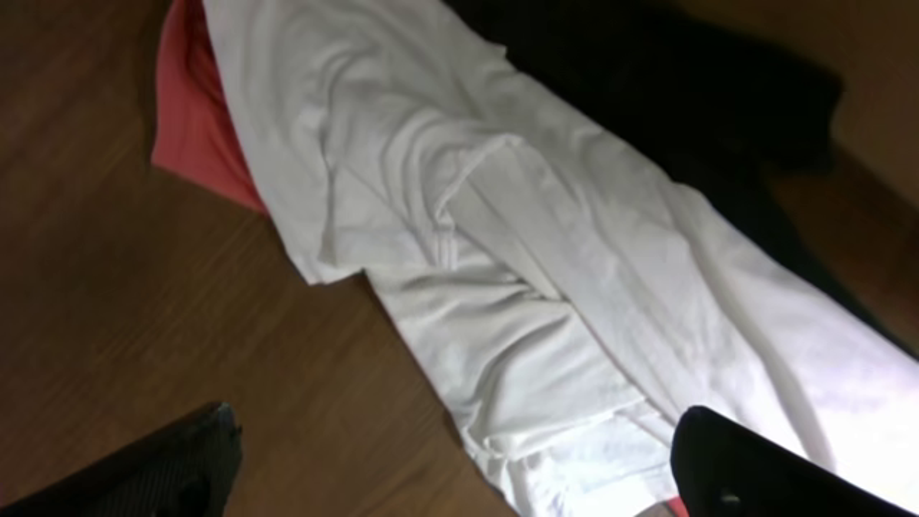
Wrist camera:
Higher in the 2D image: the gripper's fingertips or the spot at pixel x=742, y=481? the gripper's fingertips
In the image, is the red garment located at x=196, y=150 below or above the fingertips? above
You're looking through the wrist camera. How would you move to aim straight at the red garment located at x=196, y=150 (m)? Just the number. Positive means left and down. (+0.163, -0.012)
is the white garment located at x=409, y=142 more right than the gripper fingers no
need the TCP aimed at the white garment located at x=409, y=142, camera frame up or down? up
